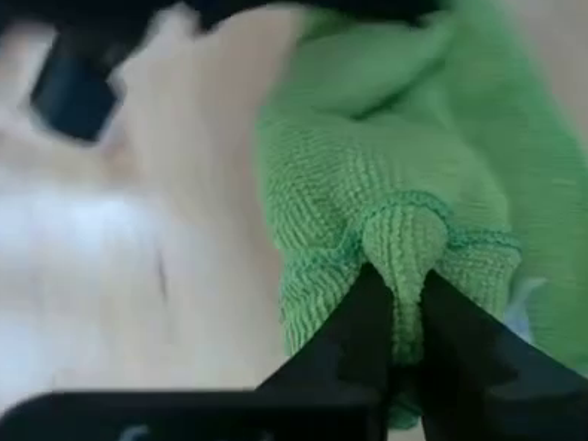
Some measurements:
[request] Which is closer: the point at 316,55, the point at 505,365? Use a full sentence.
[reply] Measured from the camera, the closer of the point at 316,55 and the point at 505,365 is the point at 505,365.
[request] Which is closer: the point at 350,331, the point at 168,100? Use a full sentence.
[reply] Measured from the camera, the closer of the point at 350,331 and the point at 168,100 is the point at 350,331.
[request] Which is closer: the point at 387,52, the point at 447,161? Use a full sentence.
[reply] Measured from the camera, the closer of the point at 387,52 and the point at 447,161 is the point at 447,161.
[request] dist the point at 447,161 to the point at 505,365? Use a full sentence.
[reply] From the point at 447,161 to the point at 505,365 it is 8.0 cm.
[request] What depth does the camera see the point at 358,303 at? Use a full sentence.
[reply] Relative to the camera, the point at 358,303 sits at a depth of 8.2 cm.
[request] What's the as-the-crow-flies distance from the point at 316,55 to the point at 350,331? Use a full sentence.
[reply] The 3D distance between the point at 316,55 and the point at 350,331 comes to 12.4 cm.
